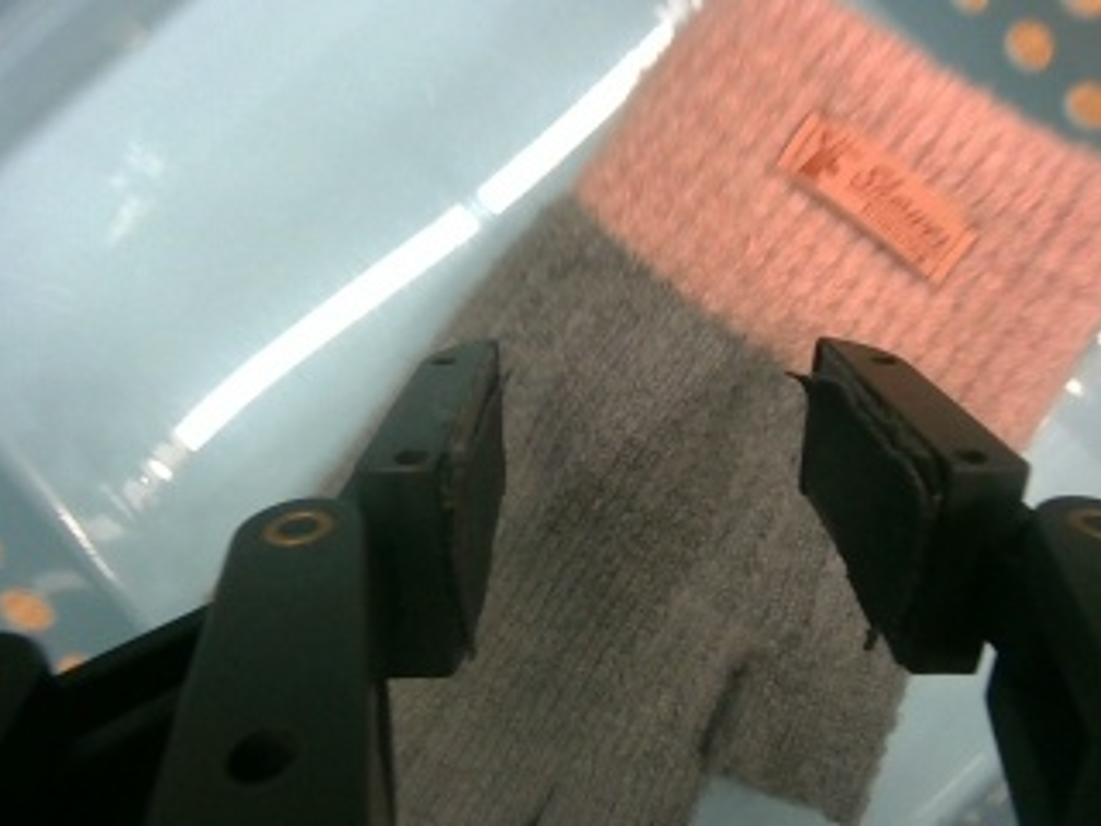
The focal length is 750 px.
What is the true length of the small tan label, not its size in pixels? Use a full sentence.

Lengthwise, the small tan label comes in at around 4.1cm.

What's the grasp width for the small tan label? Use a full sentence.

Width-wise, the small tan label comes in at 1.5cm.

What is the depth value of the small tan label? Use a full sentence.

As far as I can tell, the small tan label is 15.0cm from the camera.

